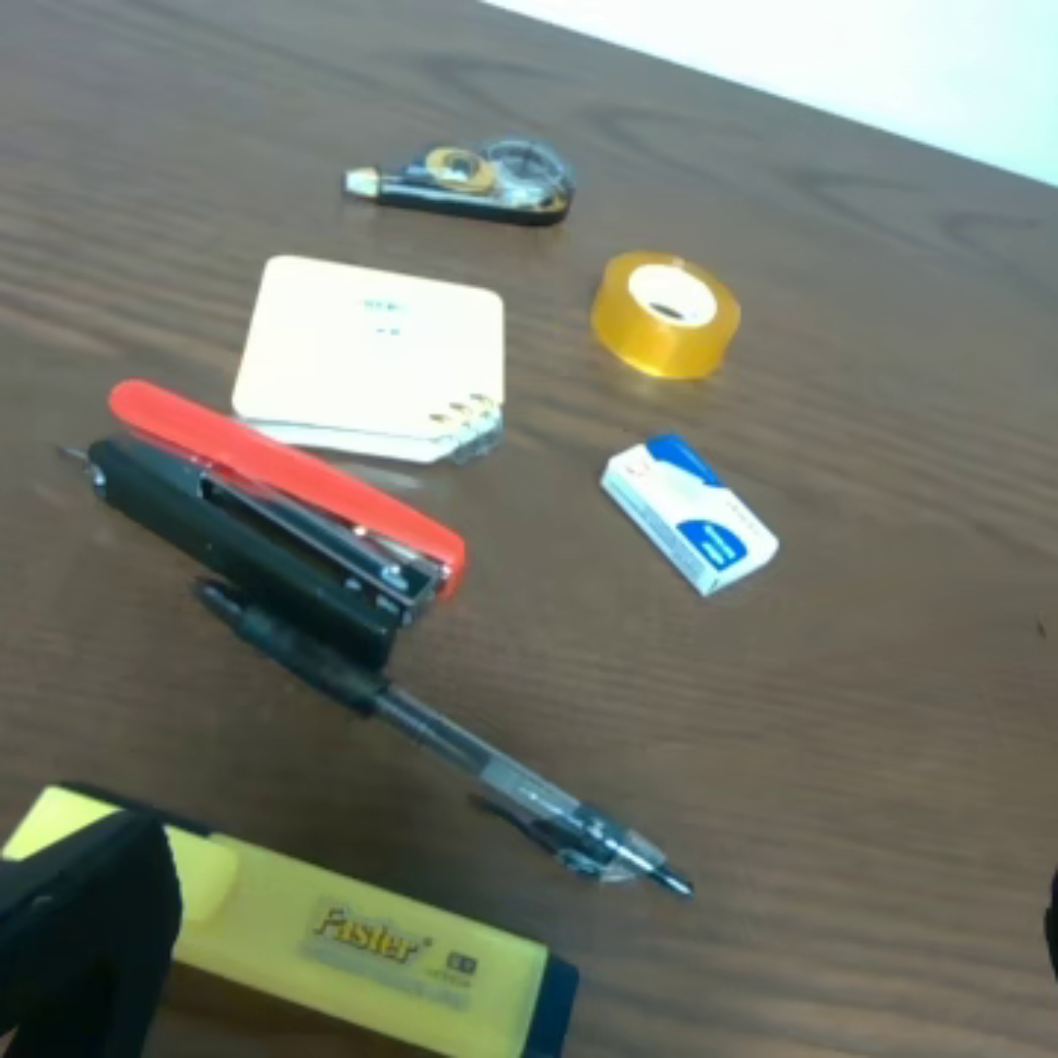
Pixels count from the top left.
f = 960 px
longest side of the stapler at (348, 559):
10 centimeters
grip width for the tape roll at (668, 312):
5 centimeters
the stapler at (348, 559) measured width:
4 centimeters
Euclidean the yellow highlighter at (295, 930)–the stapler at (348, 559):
9 centimeters
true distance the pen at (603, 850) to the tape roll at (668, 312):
21 centimeters
